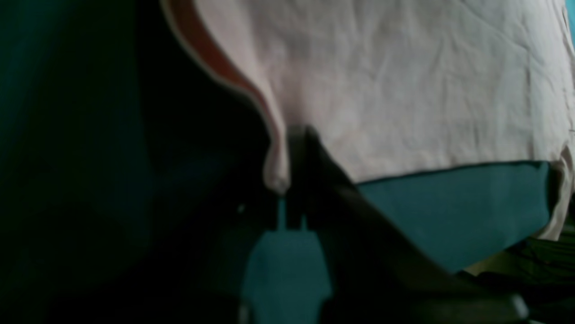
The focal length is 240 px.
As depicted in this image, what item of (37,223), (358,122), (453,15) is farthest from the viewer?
(453,15)

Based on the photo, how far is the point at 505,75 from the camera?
0.753 feet

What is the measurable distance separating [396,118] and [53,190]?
17.1 cm

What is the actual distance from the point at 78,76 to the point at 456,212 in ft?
0.82

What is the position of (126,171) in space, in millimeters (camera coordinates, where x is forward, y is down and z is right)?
(89, 2, -61)

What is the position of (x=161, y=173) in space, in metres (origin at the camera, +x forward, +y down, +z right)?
(0.094, 0.004, -0.051)

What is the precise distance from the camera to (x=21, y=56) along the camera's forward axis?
7.4 cm

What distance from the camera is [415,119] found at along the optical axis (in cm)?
16.8

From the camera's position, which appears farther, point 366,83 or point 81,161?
point 366,83

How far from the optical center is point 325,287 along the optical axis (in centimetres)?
13.7

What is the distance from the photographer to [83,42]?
0.266ft

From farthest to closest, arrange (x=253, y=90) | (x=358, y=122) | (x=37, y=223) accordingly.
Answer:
(x=358, y=122) → (x=253, y=90) → (x=37, y=223)

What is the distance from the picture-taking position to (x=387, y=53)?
152 mm

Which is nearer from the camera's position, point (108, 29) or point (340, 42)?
point (108, 29)

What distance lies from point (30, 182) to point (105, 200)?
2.1 cm

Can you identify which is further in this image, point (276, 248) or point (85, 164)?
point (276, 248)

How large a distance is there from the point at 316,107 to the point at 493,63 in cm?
20.2

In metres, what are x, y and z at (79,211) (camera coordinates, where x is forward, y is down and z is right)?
(0.083, 0.016, -0.073)

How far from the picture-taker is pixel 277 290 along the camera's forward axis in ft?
0.40

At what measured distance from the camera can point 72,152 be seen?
8.1 cm

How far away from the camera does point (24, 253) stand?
0.08 m

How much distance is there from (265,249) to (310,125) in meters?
0.07
